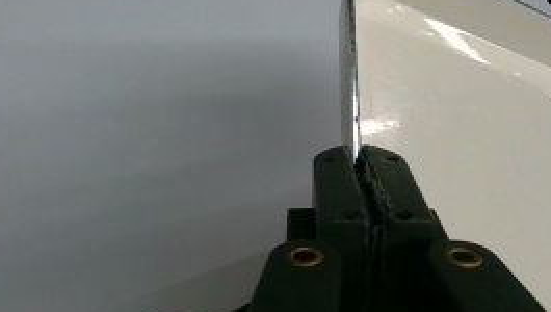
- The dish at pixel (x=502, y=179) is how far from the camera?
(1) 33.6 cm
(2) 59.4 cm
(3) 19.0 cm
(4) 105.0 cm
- (3)
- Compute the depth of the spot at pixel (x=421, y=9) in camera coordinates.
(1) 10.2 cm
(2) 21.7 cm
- (2)
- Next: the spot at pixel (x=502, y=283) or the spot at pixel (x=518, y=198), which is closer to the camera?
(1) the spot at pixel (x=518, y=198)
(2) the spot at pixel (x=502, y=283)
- (2)
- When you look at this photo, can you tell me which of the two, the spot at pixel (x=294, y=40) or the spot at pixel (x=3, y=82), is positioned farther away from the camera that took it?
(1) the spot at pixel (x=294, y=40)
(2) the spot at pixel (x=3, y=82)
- (1)
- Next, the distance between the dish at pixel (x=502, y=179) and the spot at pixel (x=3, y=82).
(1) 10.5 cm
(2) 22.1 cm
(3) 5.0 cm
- (2)
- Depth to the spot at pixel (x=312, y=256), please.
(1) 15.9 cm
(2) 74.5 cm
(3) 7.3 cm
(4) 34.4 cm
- (3)
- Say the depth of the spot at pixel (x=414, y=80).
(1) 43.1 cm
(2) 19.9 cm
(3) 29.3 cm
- (2)
